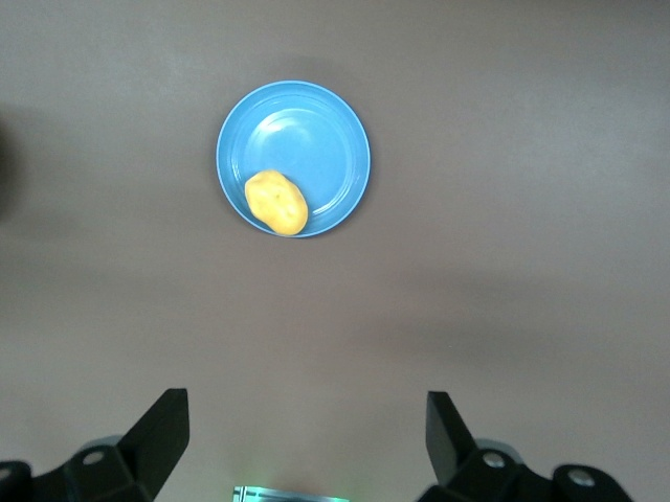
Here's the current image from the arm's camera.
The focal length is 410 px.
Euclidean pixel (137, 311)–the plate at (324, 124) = 37.9 centimeters
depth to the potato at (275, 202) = 50.6 centimeters
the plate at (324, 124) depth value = 53.0 centimeters
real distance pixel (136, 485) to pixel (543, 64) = 61.2 centimeters
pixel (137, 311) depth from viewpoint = 59.1 centimeters
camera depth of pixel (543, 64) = 52.3 centimeters
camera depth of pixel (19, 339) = 59.8 centimeters
